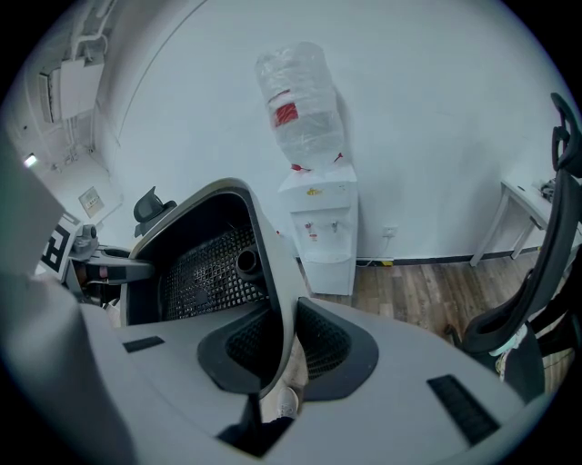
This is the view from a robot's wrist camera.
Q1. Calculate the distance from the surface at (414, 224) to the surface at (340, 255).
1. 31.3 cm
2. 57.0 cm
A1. 2. 57.0 cm

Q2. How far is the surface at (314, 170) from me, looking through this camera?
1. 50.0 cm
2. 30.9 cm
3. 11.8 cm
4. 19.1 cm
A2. 1. 50.0 cm

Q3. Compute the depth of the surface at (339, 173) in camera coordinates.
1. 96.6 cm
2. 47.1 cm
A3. 2. 47.1 cm

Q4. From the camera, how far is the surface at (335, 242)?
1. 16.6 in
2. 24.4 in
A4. 2. 24.4 in

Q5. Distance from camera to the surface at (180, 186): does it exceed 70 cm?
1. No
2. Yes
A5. 2. Yes

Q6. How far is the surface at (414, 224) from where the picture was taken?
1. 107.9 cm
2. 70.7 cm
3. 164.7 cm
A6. 2. 70.7 cm

